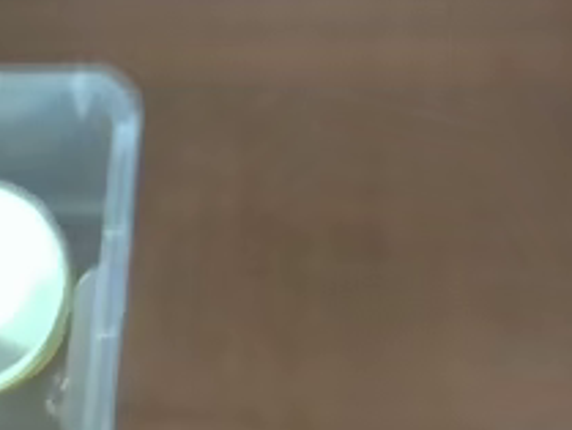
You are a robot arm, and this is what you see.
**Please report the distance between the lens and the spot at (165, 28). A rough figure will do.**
0.62 metres.

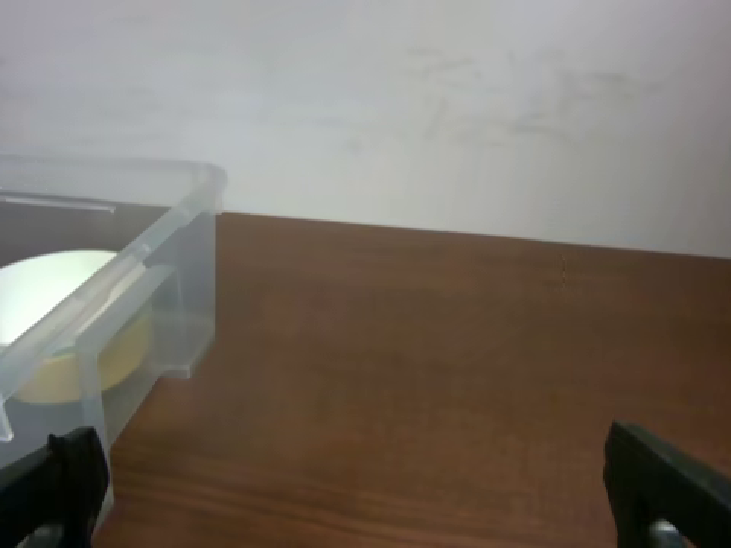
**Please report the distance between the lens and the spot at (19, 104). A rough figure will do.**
0.60 metres.

